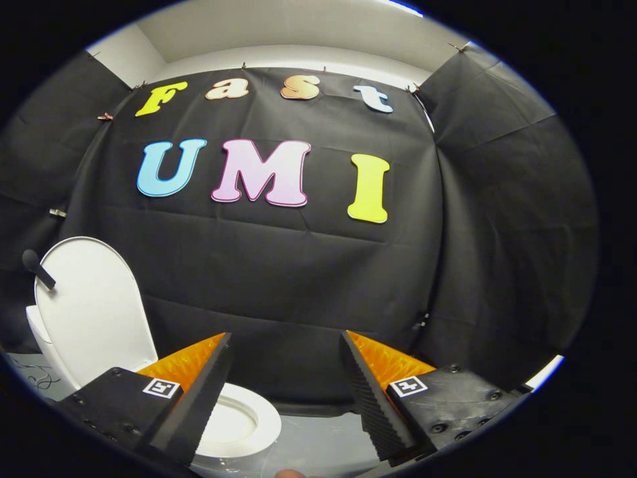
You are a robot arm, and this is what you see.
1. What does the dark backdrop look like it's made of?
Black fabric
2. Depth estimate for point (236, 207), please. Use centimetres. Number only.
72.1
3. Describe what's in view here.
A fisheye view shows a two-jaw gripper reaching into a small area surrounded by dark hanging sheets. A white toilet with its lid up sits at the lower left, and colorful letters reading "Fast UMI" are on the back sheet.
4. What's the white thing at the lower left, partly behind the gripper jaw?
It's a toilet.
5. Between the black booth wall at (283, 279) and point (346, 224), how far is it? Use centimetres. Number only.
30.0
